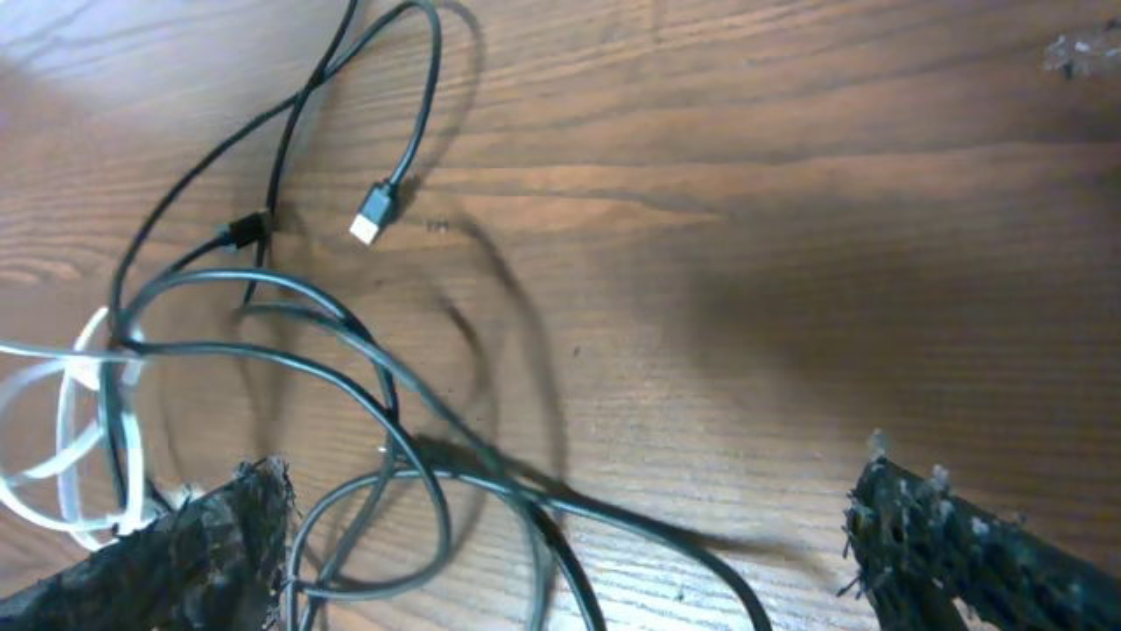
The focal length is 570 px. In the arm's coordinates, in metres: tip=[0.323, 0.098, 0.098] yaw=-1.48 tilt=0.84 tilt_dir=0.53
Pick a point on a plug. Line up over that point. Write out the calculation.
Plug: at (375, 216)
Going straight down, the gripper lands at: (697, 510)
Offset right in the picture ≈ -0.142 m
Offset up in the picture ≈ 0.131 m
Picture right, in the arm's axes = (cos(yaw), sin(yaw)) = (cos(-1.48), sin(-1.48)) = (0.091, -0.996)
Picture up, in the arm's axes = (-sin(yaw), cos(yaw)) = (0.996, 0.091)
Move = offset right * picture right + offset up * picture up = -0.142 * (0.091, -0.996) + 0.131 * (0.996, 0.091) = (0.118, 0.153) m
Target = tip + move = (0.323, 0.098) + (0.118, 0.153) = (0.441, 0.251) m
Distance to move = sqrt(0.118^2 + 0.153^2) = 0.193 m
Lined up before moving (within 0.02 m)? 0.193 >= 0.02, so no
